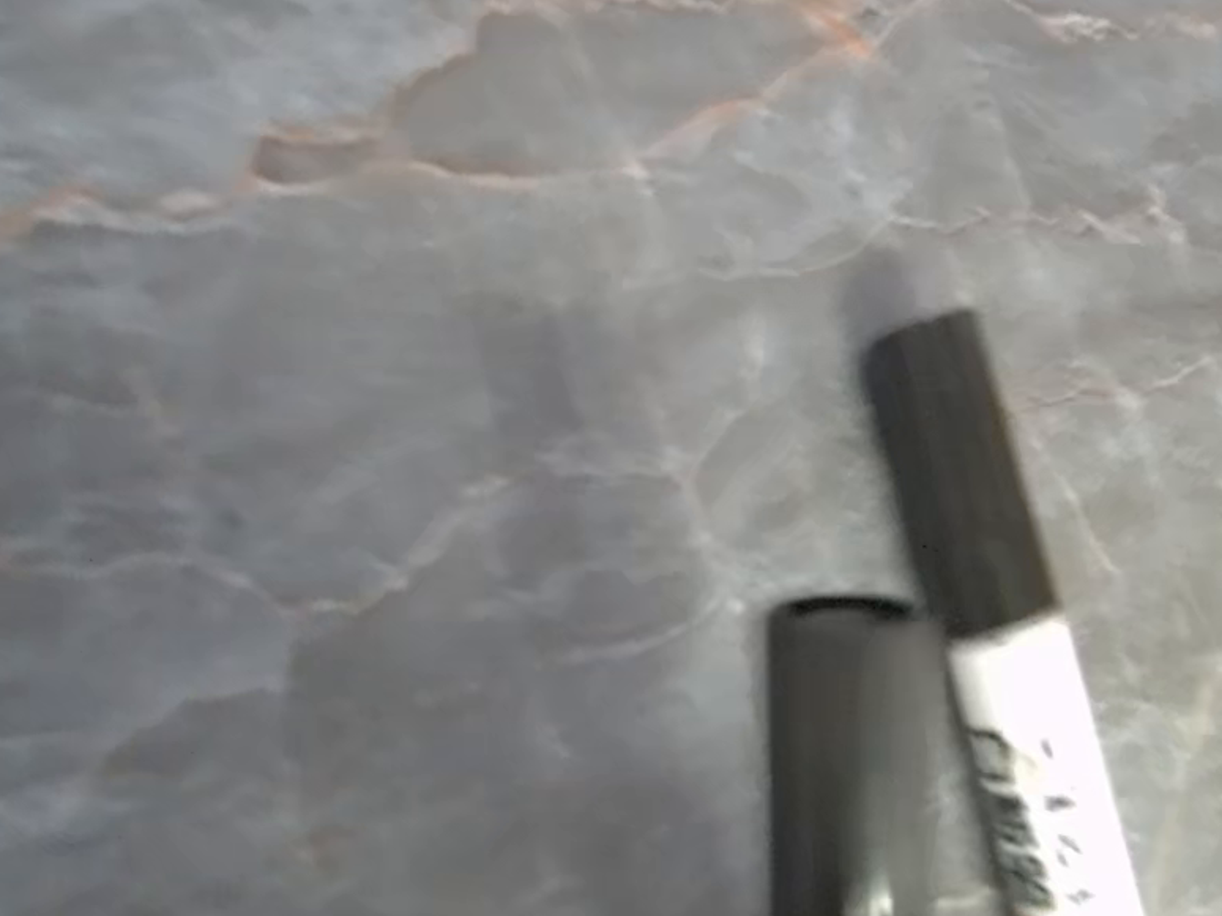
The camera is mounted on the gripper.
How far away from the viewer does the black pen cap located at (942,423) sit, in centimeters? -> 12 cm
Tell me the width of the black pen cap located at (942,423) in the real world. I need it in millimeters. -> 14 mm
